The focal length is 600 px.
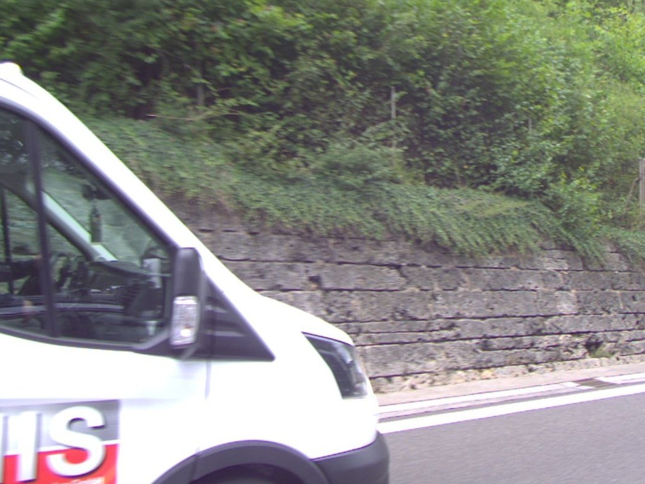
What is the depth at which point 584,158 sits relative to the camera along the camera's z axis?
10.5 m

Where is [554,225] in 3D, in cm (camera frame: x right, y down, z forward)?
(360, -23, 938)

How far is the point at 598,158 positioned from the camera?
10.5 m

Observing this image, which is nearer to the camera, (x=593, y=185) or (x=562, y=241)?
(x=562, y=241)

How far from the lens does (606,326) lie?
31.0 ft

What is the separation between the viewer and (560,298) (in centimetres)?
912

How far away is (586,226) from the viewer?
978 centimetres

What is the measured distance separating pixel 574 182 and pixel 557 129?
3.26 ft

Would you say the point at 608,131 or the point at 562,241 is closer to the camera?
the point at 562,241

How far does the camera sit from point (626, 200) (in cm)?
1101

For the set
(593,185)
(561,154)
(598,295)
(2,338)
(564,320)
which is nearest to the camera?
(2,338)

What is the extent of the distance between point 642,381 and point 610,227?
3154mm

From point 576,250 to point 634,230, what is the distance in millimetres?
1862

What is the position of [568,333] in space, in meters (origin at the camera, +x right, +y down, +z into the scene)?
(3.70, 1.33, 9.02)

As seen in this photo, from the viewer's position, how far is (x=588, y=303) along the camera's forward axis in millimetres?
9403

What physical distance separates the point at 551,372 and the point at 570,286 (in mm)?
1616

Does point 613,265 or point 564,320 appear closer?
point 564,320

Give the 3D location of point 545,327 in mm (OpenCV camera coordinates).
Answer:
(3263, 1207, 8757)

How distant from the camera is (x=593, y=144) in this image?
10303 millimetres

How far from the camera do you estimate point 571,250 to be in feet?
31.4

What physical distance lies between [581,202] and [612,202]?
129 cm

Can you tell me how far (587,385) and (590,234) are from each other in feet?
10.8

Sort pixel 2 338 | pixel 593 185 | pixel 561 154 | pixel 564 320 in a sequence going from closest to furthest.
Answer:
1. pixel 2 338
2. pixel 564 320
3. pixel 561 154
4. pixel 593 185
